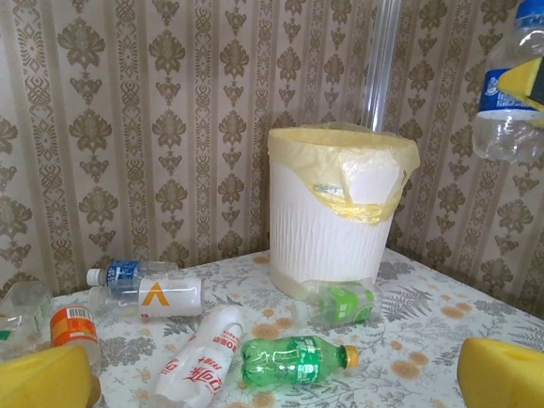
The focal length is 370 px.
**To get to the white bottle located at (x=193, y=376), must the blue-capped bottle located at (x=510, y=132) move right or left in the picture?**
left

**in the picture, is the green bottle located at (x=291, y=359) down or up relative to the blue-capped bottle located at (x=510, y=132)?**
down

**Which direction in the image should the green bottle located at (x=291, y=359) move to be in line with the gripper? Say right or left.**
left

**When the blue-capped bottle located at (x=510, y=132) is moved to the white bottle located at (x=193, y=376), is the motion up or down in the image?**
down

